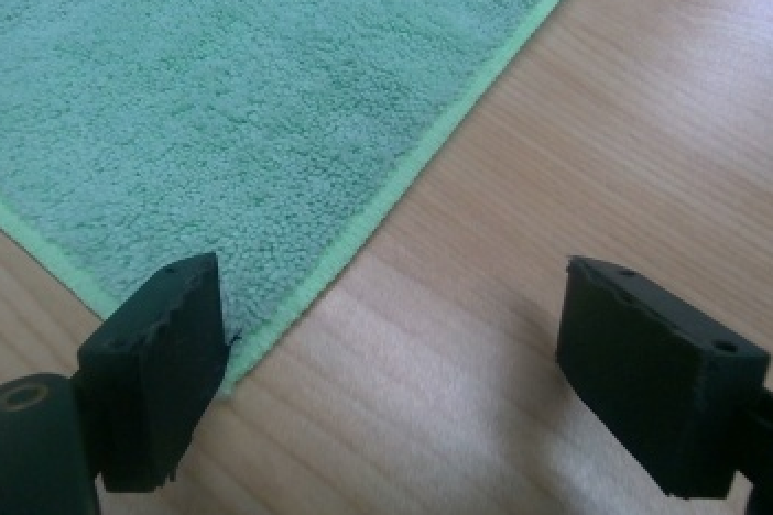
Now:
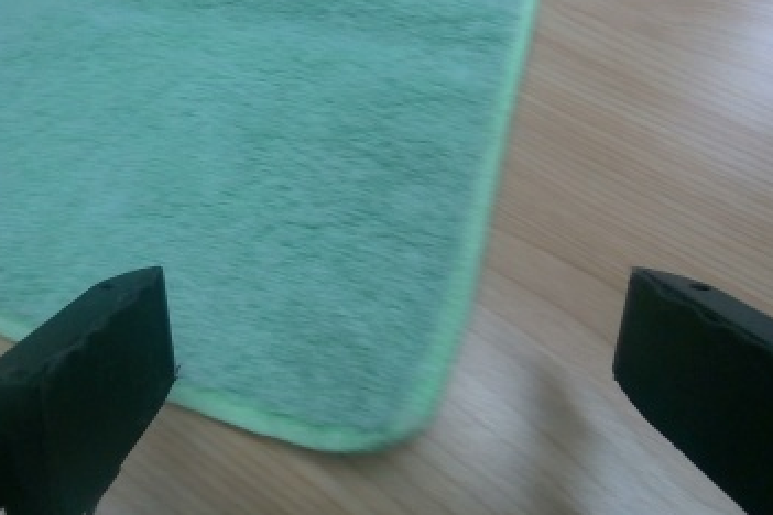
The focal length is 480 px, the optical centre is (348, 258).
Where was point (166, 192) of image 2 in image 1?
[71, 256]
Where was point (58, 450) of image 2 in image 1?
on the gripper
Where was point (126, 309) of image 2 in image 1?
on the gripper
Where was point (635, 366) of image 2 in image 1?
on the gripper
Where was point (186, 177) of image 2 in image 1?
[100, 235]
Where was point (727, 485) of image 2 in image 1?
on the gripper
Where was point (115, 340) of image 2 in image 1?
on the gripper
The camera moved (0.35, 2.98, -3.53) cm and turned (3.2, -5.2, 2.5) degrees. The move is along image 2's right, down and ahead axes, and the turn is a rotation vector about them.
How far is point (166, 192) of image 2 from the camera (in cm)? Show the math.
Match in image 1: (71, 256)
Lens distortion: small
With the camera's turn undone = (71, 256) rotated by (-3.2, 5.2, -2.5) degrees = (127, 293)
Parallax in y = 293 - 192 = 101 px
Pixels from centre = 293 - 258 = 35 px
Depth = (focal length * move down - pixels from centre * move ahead) / parallax = (480 * 2.98 - 35 * (-3.53)) / 101 = (1430.4 - (-123.55)) / 101 = 1553.95 / 101 = 15.4 cm
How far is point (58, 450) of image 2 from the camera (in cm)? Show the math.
Match in image 1: it moves with the camera, so can't triangulate
Depth ≈ 5.9 cm
